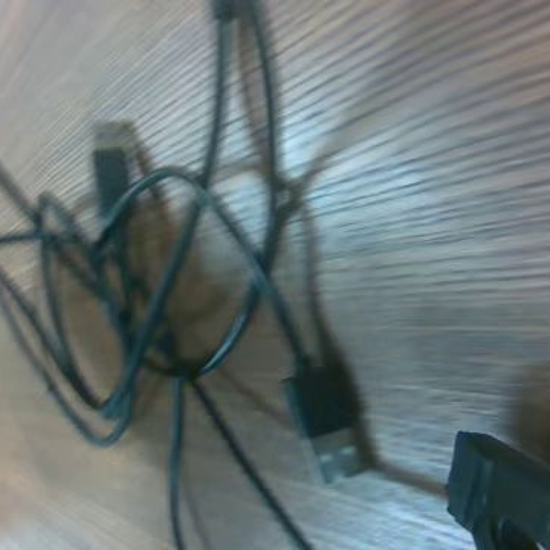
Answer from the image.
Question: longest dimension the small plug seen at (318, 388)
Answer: Approx. 30mm.

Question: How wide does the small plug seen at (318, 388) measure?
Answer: Approx. 15mm.

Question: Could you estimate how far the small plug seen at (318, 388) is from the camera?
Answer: Approx. 129mm.

